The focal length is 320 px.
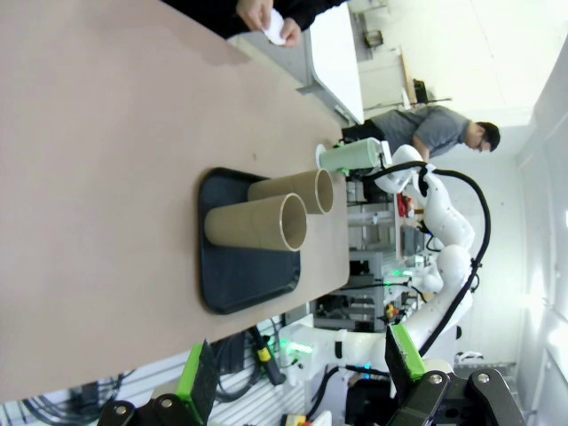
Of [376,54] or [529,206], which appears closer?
[529,206]

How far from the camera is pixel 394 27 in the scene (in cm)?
411.2

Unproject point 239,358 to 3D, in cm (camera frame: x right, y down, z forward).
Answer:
(-12.0, 38.2, 81.8)

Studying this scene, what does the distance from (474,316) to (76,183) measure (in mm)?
5105

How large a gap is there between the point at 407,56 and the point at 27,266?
16.119 feet

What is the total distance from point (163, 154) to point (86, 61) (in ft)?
0.605

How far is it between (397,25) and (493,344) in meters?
5.073

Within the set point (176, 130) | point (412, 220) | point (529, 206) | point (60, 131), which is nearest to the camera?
point (60, 131)

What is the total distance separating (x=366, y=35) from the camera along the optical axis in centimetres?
427.8

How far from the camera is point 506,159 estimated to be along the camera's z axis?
3.871 meters

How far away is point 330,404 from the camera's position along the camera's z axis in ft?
5.862

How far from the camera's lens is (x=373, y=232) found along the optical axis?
334.0 centimetres

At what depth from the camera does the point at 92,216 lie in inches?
13.99

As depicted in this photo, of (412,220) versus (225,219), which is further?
(412,220)

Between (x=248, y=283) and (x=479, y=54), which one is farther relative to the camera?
(x=479, y=54)

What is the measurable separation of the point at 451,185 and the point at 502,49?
220.8 cm

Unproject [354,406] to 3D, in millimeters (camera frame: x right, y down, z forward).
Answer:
(577, 1524, 2264)

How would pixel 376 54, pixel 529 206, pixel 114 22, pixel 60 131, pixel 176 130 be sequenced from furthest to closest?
pixel 376 54 → pixel 529 206 → pixel 176 130 → pixel 114 22 → pixel 60 131

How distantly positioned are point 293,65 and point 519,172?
3557mm

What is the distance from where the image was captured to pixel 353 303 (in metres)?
2.894

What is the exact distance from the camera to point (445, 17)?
3.680 meters

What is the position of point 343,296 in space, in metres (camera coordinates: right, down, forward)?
(0.564, 0.747, 2.956)

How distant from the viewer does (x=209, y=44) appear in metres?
0.538
